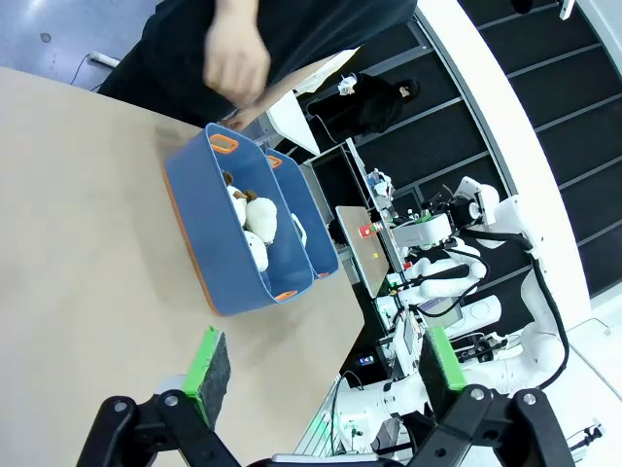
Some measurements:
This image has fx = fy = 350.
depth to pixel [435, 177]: 416.5 centimeters
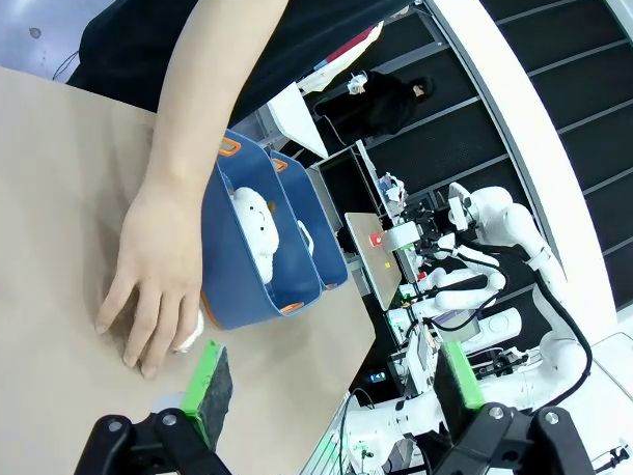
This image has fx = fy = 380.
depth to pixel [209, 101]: 34.0 centimeters
